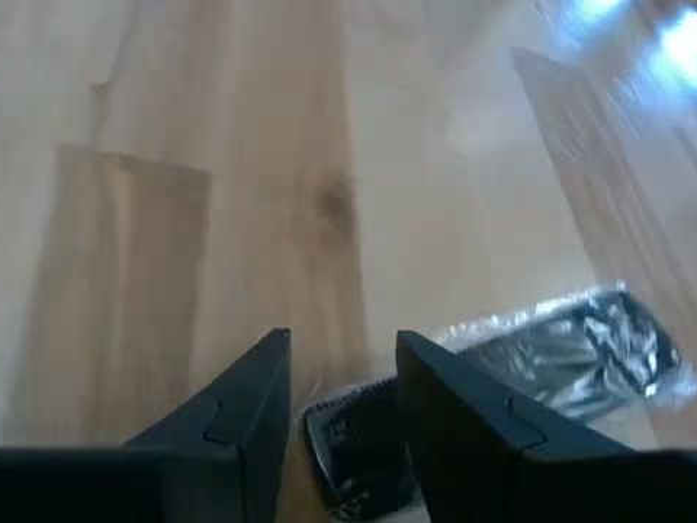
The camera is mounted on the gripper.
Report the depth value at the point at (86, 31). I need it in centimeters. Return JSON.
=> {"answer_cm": 12.0}
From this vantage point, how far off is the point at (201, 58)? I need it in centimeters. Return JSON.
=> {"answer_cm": 13.0}
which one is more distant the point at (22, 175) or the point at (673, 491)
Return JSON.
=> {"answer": "point at (22, 175)"}
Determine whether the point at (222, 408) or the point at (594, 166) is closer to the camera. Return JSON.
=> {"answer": "point at (222, 408)"}
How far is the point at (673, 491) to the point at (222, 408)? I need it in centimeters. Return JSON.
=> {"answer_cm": 5.1}
